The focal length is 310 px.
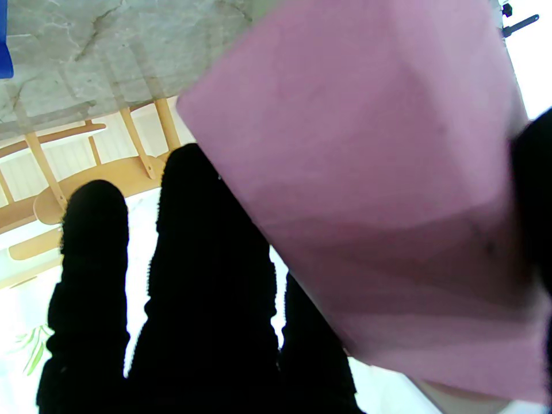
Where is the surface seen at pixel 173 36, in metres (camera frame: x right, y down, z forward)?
(-0.095, -0.158, 0.282)

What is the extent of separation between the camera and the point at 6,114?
0.974ft

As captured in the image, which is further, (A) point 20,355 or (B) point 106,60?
(A) point 20,355

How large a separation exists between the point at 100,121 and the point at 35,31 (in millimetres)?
243

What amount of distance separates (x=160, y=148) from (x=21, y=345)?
297 millimetres

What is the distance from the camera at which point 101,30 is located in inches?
8.80

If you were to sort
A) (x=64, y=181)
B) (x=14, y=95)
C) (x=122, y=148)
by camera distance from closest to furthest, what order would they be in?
(x=14, y=95)
(x=64, y=181)
(x=122, y=148)

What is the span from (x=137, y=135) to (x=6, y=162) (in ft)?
0.546

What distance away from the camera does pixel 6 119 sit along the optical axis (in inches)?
12.18

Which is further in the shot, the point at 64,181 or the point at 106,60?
the point at 64,181

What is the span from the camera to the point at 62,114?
14.09 inches

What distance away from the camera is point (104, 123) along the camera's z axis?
42.0cm

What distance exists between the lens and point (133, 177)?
0.413m

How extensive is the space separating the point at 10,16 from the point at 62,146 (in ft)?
0.858

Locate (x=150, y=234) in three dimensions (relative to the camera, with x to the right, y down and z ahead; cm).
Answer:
(-16.8, 3.6, 40.4)

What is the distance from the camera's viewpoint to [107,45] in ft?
0.813

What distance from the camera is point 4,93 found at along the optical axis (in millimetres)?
255

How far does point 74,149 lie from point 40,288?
183 millimetres

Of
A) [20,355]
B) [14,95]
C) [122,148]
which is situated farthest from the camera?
[122,148]

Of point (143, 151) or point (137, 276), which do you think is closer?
point (137, 276)

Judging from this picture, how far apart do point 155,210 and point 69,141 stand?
14.9 centimetres

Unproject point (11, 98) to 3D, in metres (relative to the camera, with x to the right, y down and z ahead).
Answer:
(-0.247, -0.102, 0.266)

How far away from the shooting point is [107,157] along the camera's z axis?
0.411 meters
